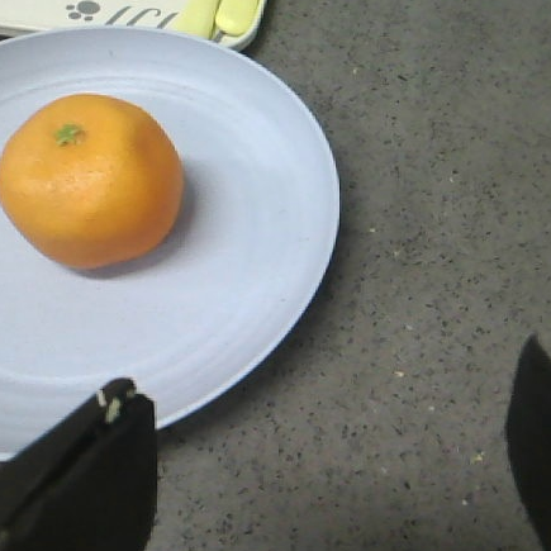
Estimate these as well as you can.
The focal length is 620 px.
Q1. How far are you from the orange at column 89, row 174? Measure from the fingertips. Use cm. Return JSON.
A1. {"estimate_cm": 16.1}

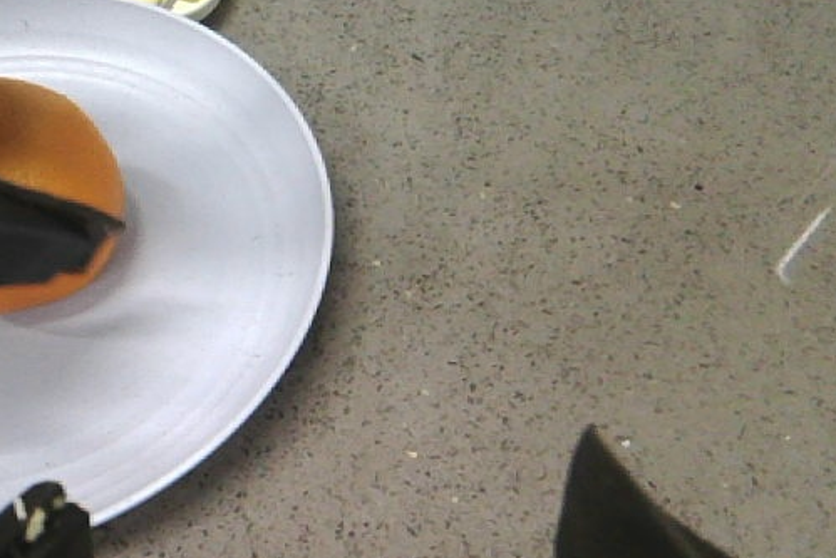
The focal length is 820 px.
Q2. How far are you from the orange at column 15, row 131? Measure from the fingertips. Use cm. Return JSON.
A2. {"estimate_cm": 17.2}

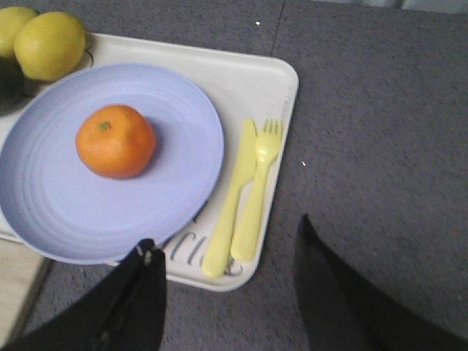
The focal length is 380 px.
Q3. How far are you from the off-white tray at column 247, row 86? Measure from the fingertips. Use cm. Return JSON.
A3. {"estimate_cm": 32.7}

